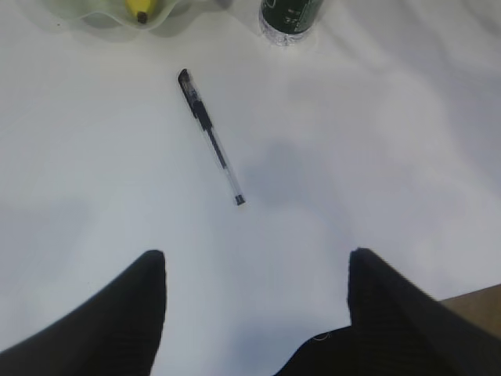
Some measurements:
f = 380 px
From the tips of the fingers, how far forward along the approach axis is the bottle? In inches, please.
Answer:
About 12.2 in, forward only.
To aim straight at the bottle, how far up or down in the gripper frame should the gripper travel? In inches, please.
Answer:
Go 3.1 in up.
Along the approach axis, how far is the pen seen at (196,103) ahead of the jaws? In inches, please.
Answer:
About 11.3 in.
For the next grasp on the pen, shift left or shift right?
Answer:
Left, I think.
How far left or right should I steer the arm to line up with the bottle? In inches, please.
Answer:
Should be 1.2 in to the right.
